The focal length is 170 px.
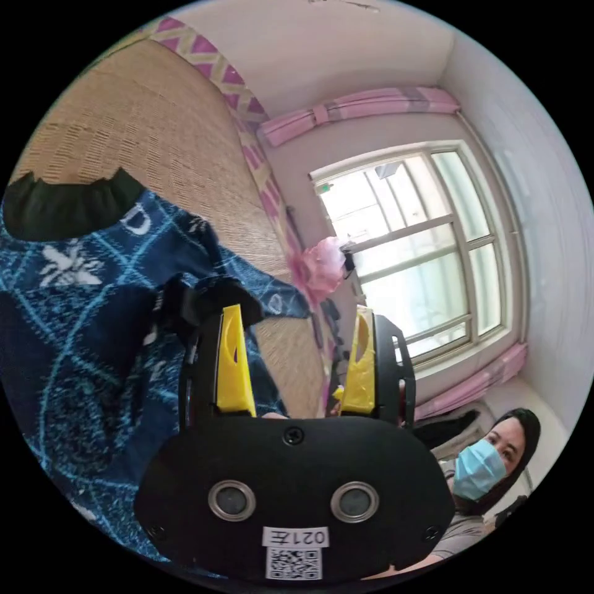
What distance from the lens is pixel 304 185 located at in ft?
4.115

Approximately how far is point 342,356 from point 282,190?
1474 millimetres

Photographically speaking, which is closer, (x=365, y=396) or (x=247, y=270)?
(x=365, y=396)

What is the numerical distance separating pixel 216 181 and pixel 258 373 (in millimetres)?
505

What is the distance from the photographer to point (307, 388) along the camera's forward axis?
0.540 meters

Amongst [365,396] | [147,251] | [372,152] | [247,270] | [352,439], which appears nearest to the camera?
[352,439]

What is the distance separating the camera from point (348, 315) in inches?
55.67

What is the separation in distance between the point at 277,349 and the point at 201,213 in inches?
14.51

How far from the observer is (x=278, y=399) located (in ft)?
1.096

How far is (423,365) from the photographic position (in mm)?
1478

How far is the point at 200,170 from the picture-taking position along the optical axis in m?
0.327

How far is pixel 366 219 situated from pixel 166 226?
1576 millimetres

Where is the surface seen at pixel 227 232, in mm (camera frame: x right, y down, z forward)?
(-170, -168, 383)

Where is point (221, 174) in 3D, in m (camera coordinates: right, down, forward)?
(-0.240, -0.401, 0.433)

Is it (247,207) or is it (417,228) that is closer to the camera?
(247,207)

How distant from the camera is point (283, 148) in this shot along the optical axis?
1185mm

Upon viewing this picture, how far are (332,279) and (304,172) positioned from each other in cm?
96.7

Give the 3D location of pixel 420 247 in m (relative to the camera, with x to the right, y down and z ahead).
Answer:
(1.113, -0.502, 1.330)

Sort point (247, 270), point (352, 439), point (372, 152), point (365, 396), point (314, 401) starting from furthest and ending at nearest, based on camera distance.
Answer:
1. point (372, 152)
2. point (314, 401)
3. point (247, 270)
4. point (365, 396)
5. point (352, 439)

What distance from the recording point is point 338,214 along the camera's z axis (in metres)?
1.422

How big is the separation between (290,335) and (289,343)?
0.035m

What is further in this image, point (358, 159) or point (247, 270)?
point (358, 159)

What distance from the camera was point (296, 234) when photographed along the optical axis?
1.281m
